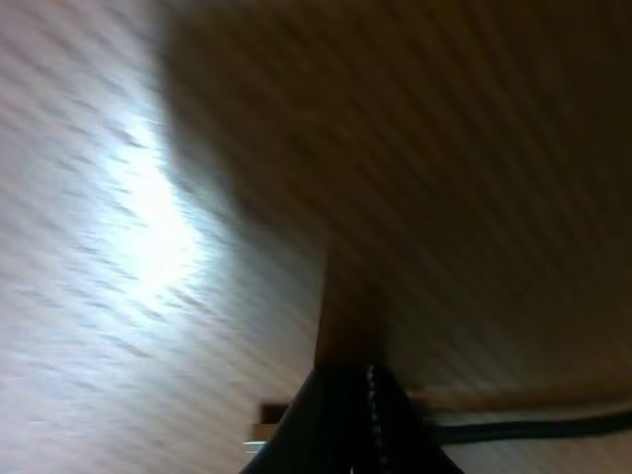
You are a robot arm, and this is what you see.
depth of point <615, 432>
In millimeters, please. ~113 mm.
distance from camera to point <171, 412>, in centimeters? ~10.4 cm.
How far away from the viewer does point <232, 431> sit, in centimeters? ~10.9 cm.
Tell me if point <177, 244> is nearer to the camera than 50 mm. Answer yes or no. No.
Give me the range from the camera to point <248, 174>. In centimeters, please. ~6.8 cm.
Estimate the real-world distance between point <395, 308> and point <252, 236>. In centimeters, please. ~3.1 cm.
